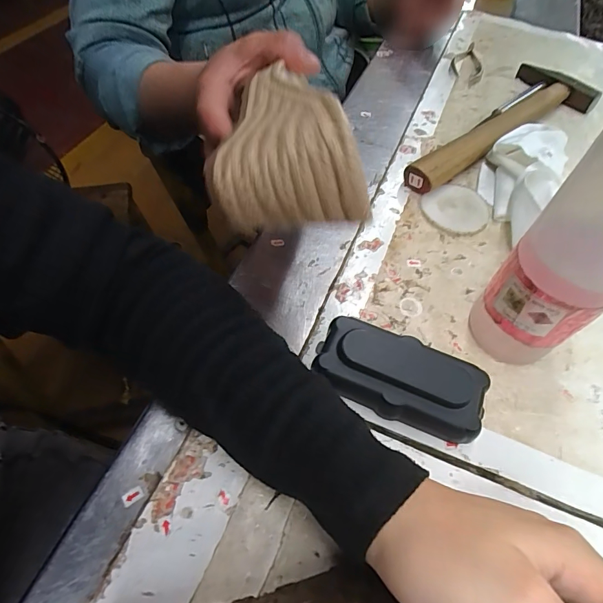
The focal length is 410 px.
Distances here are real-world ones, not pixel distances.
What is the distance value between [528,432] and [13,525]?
15.15 inches

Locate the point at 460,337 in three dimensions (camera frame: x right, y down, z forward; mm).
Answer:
(114, 26, 288)

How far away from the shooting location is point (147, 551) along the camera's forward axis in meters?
0.213

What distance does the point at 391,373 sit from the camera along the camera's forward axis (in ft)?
0.806

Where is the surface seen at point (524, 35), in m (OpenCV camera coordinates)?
(0.312, -0.372, 0.555)

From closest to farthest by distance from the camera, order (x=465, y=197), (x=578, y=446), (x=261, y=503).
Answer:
(x=261, y=503) < (x=578, y=446) < (x=465, y=197)

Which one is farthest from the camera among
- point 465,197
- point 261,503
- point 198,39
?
point 198,39

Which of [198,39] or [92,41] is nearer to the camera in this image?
[92,41]

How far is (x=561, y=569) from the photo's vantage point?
5.77 inches

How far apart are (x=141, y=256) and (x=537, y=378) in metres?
0.270

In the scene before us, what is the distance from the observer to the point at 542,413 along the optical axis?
26.1cm

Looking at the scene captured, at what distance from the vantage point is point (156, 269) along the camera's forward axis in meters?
0.241

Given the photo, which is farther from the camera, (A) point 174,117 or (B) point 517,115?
(B) point 517,115

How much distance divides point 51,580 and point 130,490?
53mm

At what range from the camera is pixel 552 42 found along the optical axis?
55.2cm

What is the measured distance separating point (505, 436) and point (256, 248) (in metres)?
0.237

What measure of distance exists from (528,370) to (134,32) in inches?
19.77

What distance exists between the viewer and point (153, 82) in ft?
1.195

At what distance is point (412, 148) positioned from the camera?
394 mm

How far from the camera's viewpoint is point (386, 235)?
0.333m

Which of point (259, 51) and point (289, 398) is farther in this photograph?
point (259, 51)

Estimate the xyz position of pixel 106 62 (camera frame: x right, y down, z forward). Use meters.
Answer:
(-0.192, -0.237, 0.400)
